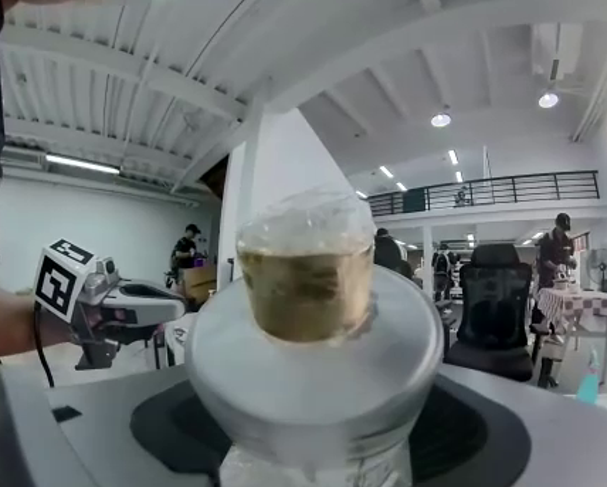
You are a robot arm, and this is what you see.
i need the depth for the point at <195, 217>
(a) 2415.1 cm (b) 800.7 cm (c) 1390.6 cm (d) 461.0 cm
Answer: d
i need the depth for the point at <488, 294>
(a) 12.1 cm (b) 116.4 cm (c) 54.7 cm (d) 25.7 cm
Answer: b
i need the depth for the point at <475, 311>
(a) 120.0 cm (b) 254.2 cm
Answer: a
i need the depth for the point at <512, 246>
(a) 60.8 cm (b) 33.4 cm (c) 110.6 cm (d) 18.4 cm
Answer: c
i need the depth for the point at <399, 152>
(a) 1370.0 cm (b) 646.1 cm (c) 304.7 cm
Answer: b
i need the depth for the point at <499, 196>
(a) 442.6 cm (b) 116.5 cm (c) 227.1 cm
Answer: a
